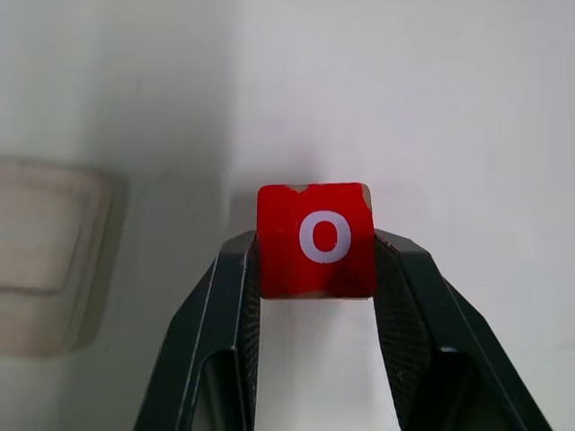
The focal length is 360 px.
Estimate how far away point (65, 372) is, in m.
0.115
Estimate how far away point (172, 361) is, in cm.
5.7
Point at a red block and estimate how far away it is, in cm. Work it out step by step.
Position in the image: (316, 233)
Endpoints: (314, 184), (317, 296)
Apparent size = sqrt((317 - 314)**2 + (296 - 184)**2) = 112 px
Physical size ~ 3.0 cm
Depth = focal length * physical size / apparent size = 360 * 3.0 / 112 = 9.6 cm
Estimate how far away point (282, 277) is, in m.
0.093
